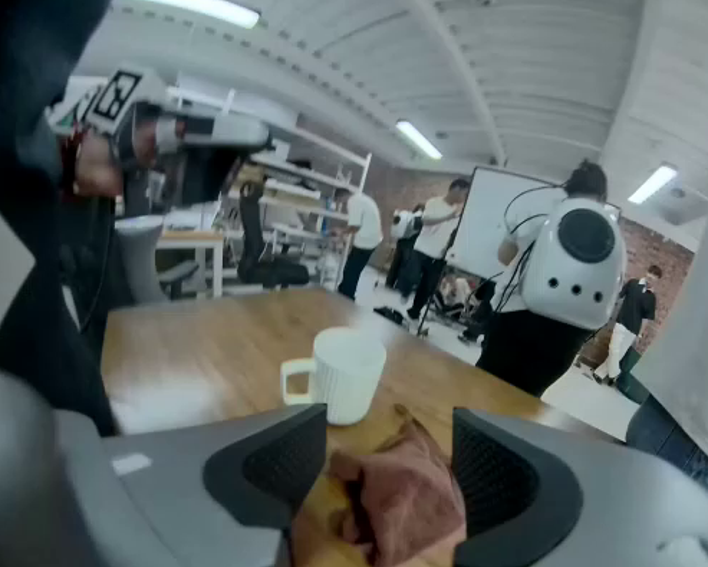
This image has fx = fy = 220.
- If you measured from the camera, would the surface at [295, 395] or the surface at [365, 329] be closer?
= surface at [295, 395]
- If you measured from the camera, would the surface at [391, 115] or the surface at [252, 184] be closer?
= surface at [252, 184]
- If you measured from the camera, would the surface at [231, 322] or the surface at [355, 406] be closer?
= surface at [355, 406]
- Give me the depth of the surface at [572, 422]. (in centimeters) Roughly is fine.
= 26
- If you measured straight from the surface at [365, 329] to the surface at [252, 184] with a ruler, what would you get? (in centimeters) Roughly is fine.
= 157
- Measure the surface at [295, 395] to the surface at [231, 322], straight line. (in centimeters) Roughly is fine.
= 24
